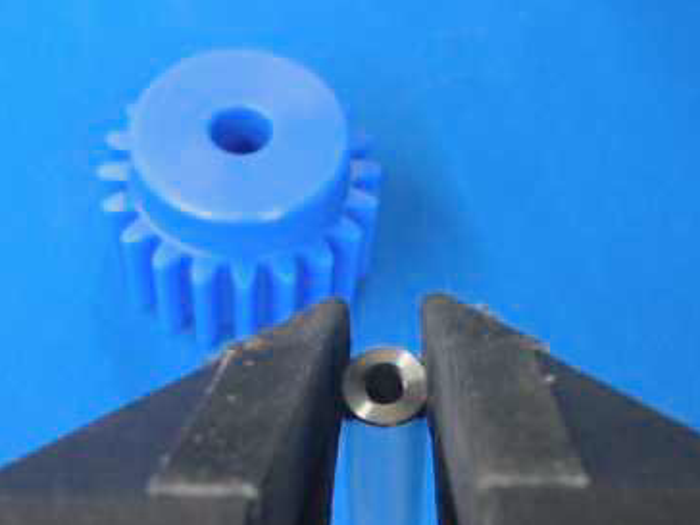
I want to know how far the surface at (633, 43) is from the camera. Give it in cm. 36 cm
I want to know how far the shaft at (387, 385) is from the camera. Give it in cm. 16 cm
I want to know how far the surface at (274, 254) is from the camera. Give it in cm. 28 cm
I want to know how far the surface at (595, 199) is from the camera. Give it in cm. 33 cm
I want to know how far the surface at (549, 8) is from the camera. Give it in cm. 37 cm
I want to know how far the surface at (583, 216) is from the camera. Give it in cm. 33 cm
